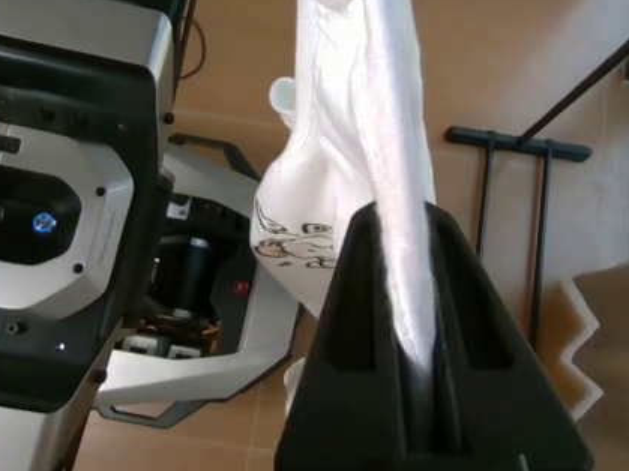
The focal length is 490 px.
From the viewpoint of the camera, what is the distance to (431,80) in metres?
1.351

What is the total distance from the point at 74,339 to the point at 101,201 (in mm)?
113

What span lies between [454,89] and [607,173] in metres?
0.498

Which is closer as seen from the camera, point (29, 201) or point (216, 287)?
point (29, 201)

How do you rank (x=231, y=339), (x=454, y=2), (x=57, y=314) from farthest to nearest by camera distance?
(x=454, y=2)
(x=231, y=339)
(x=57, y=314)

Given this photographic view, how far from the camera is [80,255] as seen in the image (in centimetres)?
39.8

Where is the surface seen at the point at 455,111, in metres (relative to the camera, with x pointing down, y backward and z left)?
(-0.353, -1.335, -0.405)

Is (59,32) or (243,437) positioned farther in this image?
(243,437)

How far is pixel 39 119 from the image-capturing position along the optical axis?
1.396 feet

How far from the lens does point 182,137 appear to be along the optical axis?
1.099 m

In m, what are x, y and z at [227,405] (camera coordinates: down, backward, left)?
(0.429, -1.238, 0.214)

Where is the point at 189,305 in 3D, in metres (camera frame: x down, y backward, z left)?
(0.148, -1.055, 0.259)

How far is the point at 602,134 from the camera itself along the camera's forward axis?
4.285ft

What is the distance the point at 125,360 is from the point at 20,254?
0.659m

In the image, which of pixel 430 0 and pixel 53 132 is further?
pixel 430 0

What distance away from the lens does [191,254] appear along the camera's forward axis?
1.054 meters

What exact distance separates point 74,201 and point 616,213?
1.347 metres

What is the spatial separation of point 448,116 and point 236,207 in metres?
0.679

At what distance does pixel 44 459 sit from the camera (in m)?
0.365

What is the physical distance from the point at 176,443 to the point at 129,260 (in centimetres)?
94.5

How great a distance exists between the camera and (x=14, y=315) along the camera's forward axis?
1.308ft

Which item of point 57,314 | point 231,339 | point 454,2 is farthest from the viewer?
point 454,2

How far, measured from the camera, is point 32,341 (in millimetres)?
398
